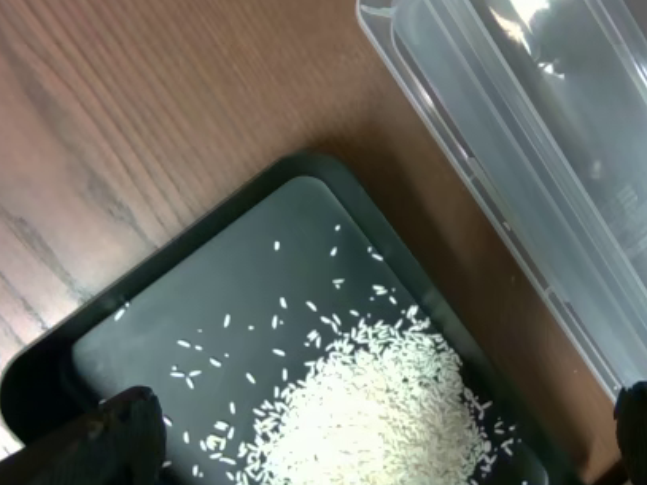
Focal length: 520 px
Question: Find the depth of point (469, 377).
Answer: It's about 302 millimetres away.

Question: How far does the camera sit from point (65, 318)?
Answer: Estimated at 275 millimetres.

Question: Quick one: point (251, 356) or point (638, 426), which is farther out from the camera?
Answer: It would be point (251, 356).

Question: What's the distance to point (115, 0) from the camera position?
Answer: 274 millimetres, roughly.

